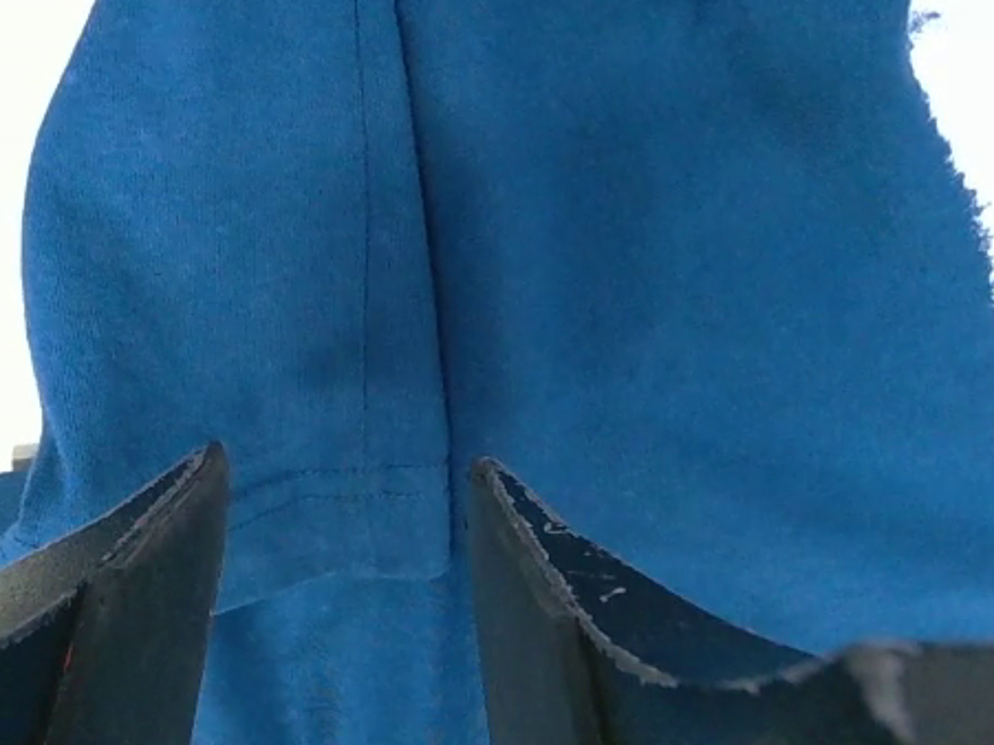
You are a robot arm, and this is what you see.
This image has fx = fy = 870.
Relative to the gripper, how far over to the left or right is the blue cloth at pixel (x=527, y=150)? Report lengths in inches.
That's 1.3 in to the right.
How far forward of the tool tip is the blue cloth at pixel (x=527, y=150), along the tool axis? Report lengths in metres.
0.059 m from the fingertips.
